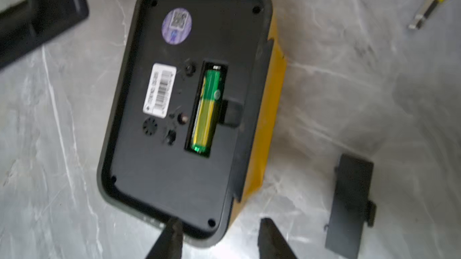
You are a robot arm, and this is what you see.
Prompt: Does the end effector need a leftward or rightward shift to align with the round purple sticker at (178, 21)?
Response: left

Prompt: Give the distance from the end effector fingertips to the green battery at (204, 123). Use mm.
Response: roughly 59mm

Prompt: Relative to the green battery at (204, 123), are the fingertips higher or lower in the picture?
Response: lower

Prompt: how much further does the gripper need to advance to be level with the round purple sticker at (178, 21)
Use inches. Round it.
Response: roughly 4in

